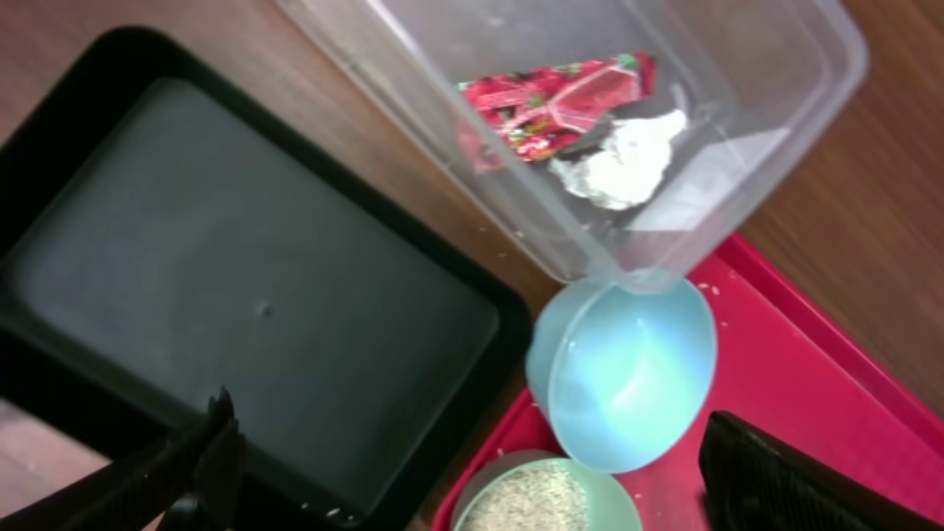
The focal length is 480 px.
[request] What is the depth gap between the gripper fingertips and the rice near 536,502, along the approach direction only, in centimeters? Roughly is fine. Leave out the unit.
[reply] 13
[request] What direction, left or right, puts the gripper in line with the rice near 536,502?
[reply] right
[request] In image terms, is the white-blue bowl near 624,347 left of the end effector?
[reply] nope
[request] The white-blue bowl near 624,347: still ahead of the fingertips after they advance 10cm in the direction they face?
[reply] yep
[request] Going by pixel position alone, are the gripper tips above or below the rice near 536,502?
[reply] above
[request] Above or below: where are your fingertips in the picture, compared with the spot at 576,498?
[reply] above
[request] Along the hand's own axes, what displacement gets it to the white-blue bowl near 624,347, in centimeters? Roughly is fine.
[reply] right by 10 / down by 12 / forward by 20
